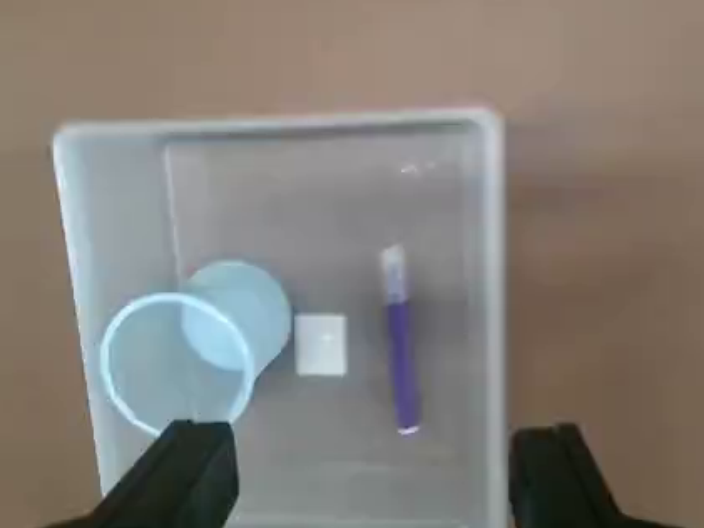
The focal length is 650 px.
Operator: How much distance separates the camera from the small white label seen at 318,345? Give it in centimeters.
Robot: 47.1 centimeters
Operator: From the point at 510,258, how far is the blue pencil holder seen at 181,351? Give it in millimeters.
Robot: 247 millimeters
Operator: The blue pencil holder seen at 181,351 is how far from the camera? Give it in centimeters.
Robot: 48.9 centimeters
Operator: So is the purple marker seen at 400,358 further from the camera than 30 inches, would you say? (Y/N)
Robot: N
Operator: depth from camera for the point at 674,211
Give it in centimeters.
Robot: 41.0 centimeters
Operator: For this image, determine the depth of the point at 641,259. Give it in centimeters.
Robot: 42.1 centimeters
